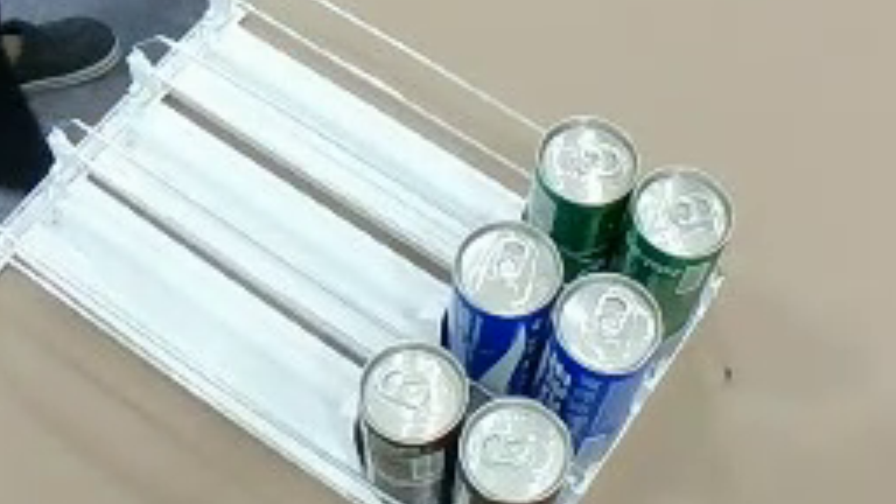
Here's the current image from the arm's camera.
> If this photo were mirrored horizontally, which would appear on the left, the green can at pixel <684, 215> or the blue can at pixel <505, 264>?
The green can.
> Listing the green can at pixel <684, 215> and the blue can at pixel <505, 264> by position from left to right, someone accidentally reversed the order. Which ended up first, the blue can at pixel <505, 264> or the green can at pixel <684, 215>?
The green can.
